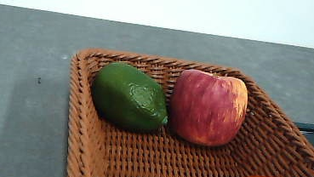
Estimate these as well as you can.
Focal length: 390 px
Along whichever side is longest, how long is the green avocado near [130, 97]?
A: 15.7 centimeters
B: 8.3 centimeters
B
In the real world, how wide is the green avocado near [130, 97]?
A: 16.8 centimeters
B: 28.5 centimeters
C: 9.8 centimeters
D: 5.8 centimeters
D
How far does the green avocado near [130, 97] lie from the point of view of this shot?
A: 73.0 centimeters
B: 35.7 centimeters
B
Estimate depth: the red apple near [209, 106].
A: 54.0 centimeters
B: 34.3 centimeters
B
